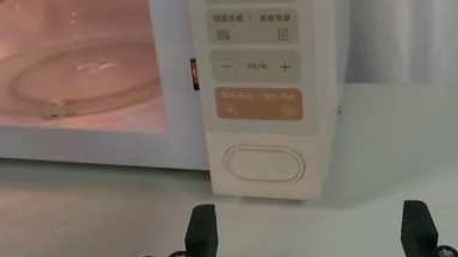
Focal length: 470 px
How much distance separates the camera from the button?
About 32cm

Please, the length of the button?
About 6cm

